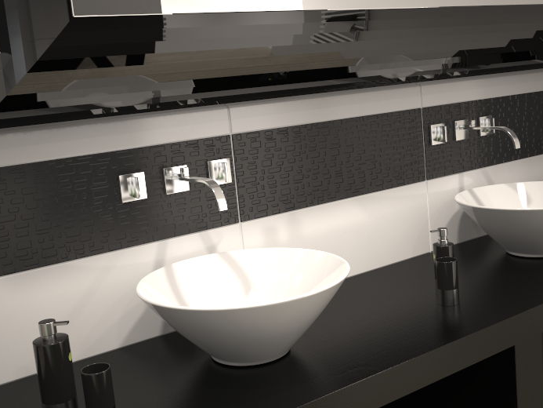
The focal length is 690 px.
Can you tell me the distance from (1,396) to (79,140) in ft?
2.23

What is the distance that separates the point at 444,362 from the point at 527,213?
2.48ft

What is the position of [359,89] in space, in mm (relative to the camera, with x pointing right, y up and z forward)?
(288, 375, 2288)

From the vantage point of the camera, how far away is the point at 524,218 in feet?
7.67

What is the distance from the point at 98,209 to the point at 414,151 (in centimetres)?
126

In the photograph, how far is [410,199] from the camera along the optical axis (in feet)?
8.62

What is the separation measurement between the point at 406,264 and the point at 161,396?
4.00 ft

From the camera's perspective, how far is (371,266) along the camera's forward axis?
2533 mm

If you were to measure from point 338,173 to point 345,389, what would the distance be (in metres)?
0.97

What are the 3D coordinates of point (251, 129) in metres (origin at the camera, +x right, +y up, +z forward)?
(-0.06, 0.24, 2.18)

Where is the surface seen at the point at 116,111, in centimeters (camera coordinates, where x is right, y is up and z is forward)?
(-40, 24, 176)

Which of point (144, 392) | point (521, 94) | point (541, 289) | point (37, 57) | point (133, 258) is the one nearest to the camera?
point (37, 57)

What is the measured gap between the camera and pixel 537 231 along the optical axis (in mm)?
2368

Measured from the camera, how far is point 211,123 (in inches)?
82.5

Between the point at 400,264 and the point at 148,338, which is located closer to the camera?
the point at 148,338

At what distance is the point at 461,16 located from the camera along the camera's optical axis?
2.33 m

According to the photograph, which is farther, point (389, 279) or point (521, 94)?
point (521, 94)

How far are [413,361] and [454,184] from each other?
120cm

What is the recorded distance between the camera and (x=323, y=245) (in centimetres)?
239

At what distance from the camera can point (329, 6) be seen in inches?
78.4

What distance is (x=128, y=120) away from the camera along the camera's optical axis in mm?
1936

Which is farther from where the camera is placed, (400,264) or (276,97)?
(400,264)

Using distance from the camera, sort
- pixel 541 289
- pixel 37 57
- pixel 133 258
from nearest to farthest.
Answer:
pixel 37 57
pixel 133 258
pixel 541 289
